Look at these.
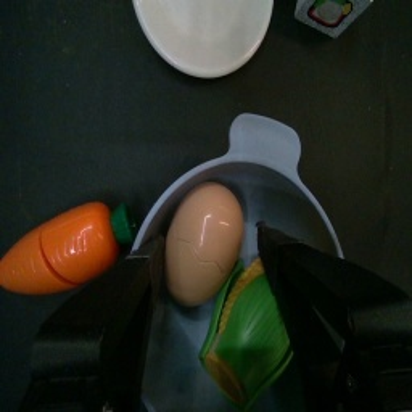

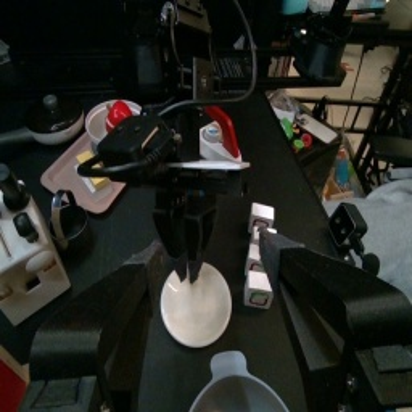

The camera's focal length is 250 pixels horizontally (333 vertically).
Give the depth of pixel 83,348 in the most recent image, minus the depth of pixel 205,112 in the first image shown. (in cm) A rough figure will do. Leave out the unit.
-12
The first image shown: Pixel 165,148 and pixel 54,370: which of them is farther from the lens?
pixel 165,148
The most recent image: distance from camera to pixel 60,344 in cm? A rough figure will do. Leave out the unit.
7
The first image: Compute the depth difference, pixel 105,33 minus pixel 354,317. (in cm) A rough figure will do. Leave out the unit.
11
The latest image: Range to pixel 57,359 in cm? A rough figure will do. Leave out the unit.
7
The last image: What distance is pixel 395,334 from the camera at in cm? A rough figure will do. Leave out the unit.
7
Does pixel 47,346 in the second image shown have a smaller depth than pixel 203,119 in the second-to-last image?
Yep.
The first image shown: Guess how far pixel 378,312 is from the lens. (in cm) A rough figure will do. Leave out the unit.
7
